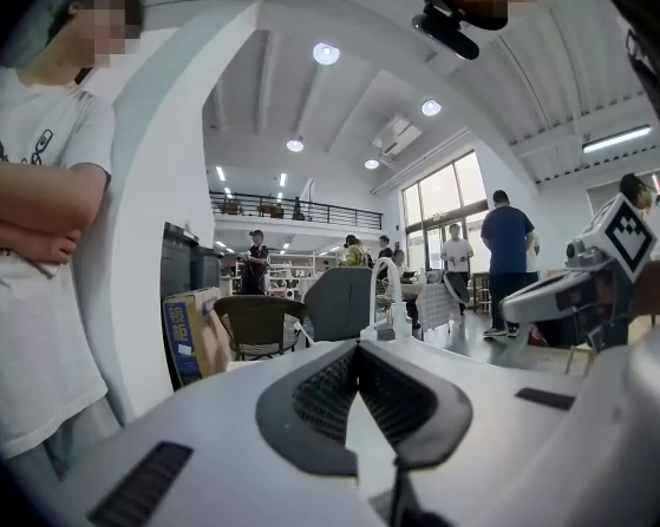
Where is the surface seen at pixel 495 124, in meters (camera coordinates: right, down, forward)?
(1.867, -1.620, 1.208)

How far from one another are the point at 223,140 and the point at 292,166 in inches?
100.05

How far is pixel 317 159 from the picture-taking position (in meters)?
6.09

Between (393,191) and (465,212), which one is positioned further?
(393,191)

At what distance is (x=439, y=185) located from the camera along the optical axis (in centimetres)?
484.2

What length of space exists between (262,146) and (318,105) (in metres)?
2.39

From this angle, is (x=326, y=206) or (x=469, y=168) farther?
(x=326, y=206)

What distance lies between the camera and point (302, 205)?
6.36 meters

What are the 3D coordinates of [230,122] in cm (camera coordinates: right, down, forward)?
(-336.3, -453.4, 457.1)

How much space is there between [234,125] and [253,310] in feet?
22.39

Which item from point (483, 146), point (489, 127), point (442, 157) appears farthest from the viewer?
point (442, 157)

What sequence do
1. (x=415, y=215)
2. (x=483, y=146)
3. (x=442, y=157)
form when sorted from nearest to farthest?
(x=483, y=146) < (x=442, y=157) < (x=415, y=215)

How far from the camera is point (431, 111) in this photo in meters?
3.17

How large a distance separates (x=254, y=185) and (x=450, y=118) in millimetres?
6649

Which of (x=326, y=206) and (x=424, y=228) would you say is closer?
(x=424, y=228)

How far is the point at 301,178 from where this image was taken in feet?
20.64

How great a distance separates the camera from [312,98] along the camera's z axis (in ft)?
12.46

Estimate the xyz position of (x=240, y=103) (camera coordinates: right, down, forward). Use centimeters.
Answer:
(-277.8, -463.4, 392.5)

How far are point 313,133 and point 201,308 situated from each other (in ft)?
20.81

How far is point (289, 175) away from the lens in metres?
6.09

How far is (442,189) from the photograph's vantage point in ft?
15.62

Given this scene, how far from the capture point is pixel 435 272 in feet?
6.42

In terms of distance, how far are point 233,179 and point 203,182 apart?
3421 mm
